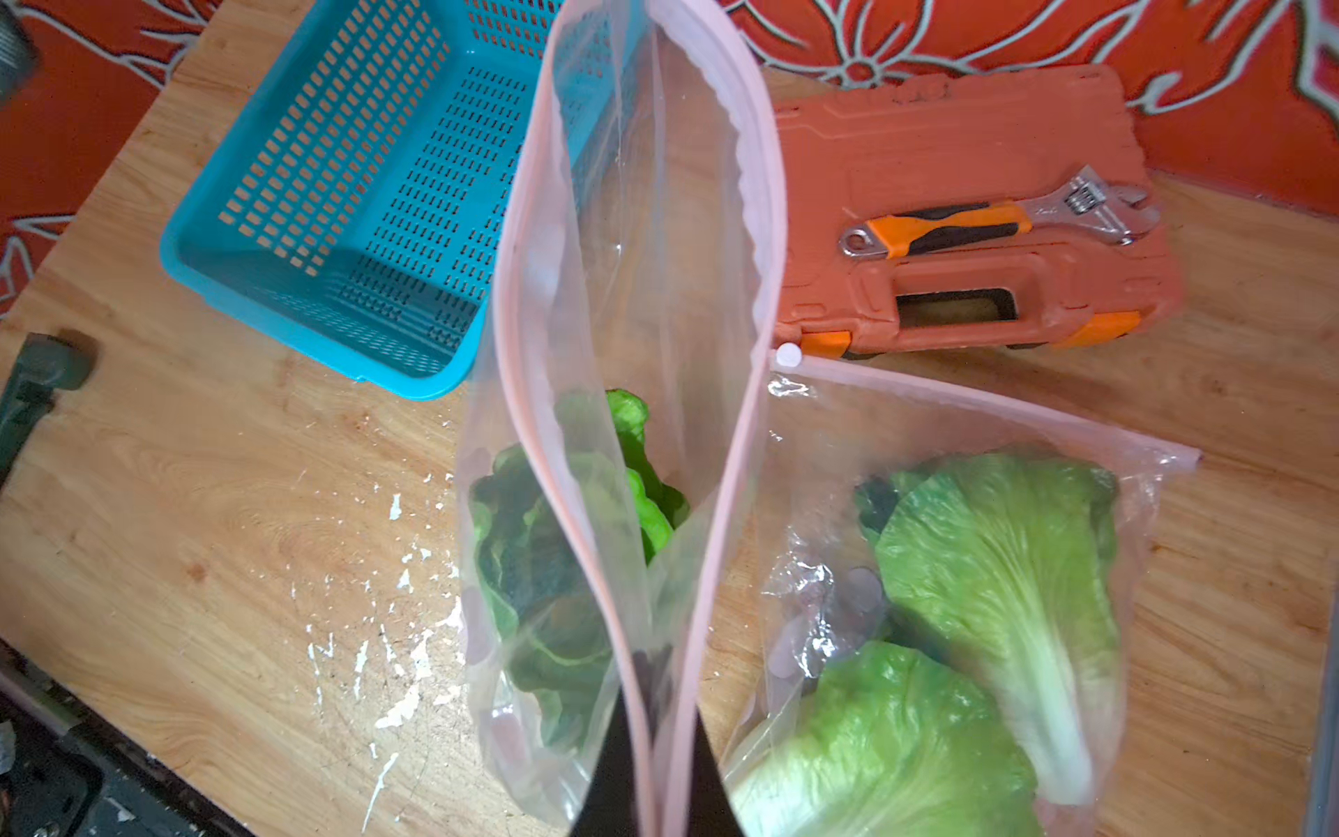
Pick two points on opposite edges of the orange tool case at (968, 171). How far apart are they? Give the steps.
Actual span ≈ 19.1 cm
Opposite edges: (963, 78), (980, 345)
Span in pixels = √((980 - 963)² + (345 - 78)²) = 268 px
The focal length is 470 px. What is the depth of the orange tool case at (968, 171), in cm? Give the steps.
Depth = focal length × actual span / span in pixels = 470 × 19.1 / 268 = 33.5 cm
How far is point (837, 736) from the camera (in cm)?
23.8
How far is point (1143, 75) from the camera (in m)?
0.351
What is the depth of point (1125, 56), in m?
0.346
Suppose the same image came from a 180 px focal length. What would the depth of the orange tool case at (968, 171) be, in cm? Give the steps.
Depth = focal length × actual span / span in pixels = 180 × 19.1 / 268 = 12.8 cm
